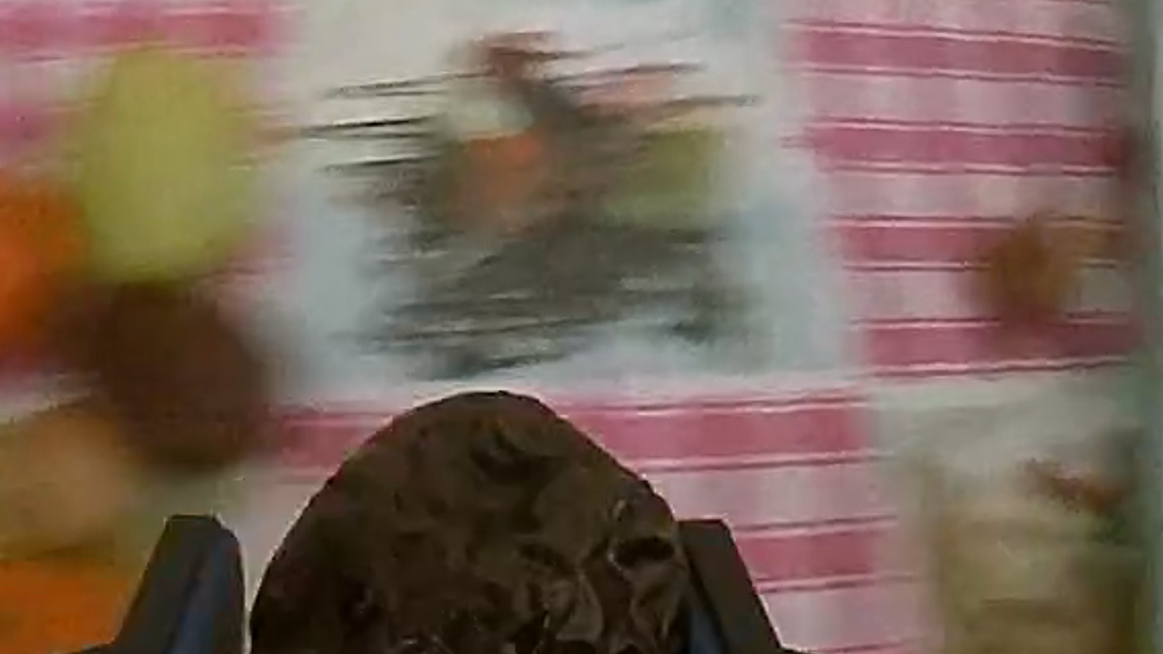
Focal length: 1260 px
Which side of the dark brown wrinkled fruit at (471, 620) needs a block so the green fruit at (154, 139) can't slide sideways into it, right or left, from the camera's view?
Left.
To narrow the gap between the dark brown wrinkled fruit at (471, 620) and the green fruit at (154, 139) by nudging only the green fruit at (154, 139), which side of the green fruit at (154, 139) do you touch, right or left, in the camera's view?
Left.
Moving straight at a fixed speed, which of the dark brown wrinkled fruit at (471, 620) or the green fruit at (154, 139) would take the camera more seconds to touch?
The green fruit.
